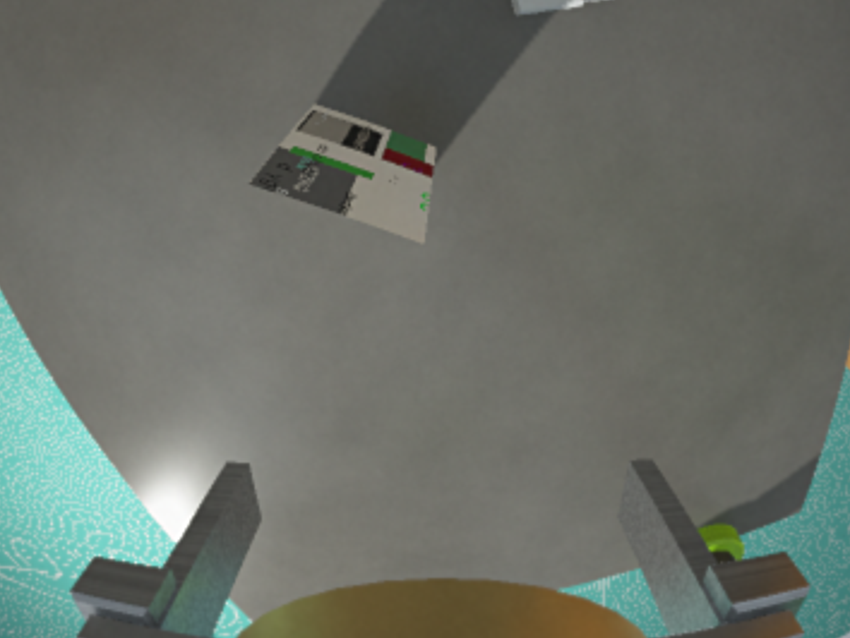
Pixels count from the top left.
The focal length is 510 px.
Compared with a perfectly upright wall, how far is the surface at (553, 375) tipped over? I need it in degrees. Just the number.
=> 90
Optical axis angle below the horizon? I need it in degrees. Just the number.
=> 62
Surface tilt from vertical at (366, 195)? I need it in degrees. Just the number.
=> 13
